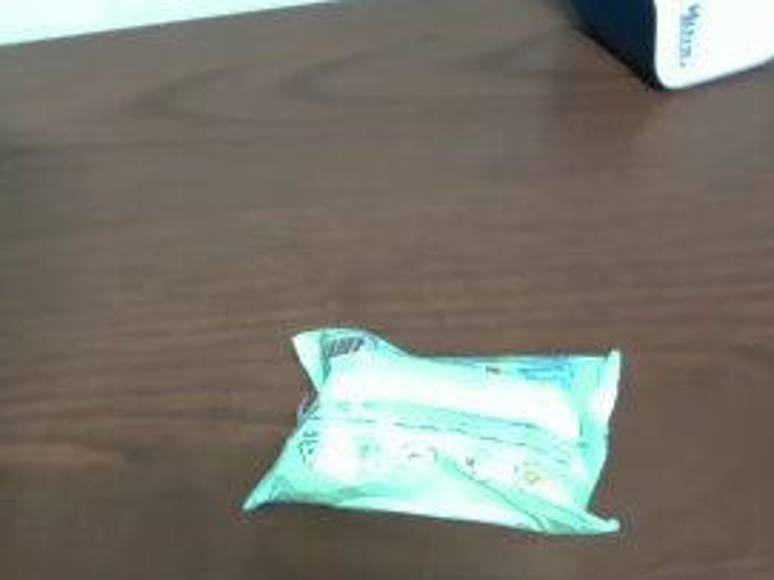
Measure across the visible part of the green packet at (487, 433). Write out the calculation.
True size ~ 10.8 cm
Edges: (302, 419), (607, 443)
Size in the image = sqrt((607 - 302)**2 + (443 - 419)**2) = 306 px
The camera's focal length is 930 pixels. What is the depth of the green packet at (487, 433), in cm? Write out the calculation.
Distance from the camera = focal length * true size / size in the image = 930 * 10.8 / 306 = 32.8 cm
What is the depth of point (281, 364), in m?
0.376
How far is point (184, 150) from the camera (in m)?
0.490
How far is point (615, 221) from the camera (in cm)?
42.2
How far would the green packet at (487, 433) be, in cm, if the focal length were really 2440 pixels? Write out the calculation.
Distance from the camera = focal length * true size / size in the image = 2440 * 10.8 / 306 = 86.1 cm
